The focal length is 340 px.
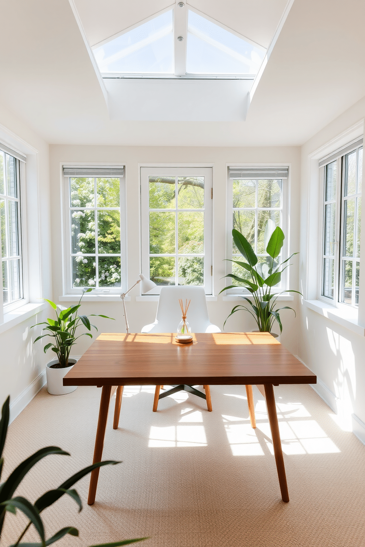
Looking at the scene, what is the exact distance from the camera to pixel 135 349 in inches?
86.2

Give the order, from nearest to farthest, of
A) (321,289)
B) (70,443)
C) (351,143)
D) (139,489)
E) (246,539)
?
(246,539)
(139,489)
(70,443)
(351,143)
(321,289)

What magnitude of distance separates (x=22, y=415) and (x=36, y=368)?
553 millimetres

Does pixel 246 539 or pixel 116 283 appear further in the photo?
pixel 116 283

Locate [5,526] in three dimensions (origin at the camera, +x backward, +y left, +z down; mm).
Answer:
(-1703, 882, 1261)

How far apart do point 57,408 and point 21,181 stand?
2.10 meters

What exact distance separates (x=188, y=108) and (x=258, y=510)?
291 cm

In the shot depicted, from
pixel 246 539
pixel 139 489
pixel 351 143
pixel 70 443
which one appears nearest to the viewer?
pixel 246 539

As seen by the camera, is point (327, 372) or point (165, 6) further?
point (327, 372)

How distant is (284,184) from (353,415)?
2421mm

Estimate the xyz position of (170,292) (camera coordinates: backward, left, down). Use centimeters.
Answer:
(-330, 11, 19)

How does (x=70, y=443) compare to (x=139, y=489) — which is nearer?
(x=139, y=489)

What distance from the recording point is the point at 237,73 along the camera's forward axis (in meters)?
2.82

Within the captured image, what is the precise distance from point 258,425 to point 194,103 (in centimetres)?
267

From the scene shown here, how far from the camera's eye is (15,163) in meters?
3.16

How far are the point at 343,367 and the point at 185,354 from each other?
4.68 feet

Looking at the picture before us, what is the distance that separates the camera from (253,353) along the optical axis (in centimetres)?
209

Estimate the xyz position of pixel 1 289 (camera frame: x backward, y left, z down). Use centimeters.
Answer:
(-254, 134, 12)

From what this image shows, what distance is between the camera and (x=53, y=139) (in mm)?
3465

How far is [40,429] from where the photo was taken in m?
2.55

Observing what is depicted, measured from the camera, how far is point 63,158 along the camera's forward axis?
3.67 m

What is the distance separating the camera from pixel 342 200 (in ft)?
9.95

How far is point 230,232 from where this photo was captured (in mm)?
3797
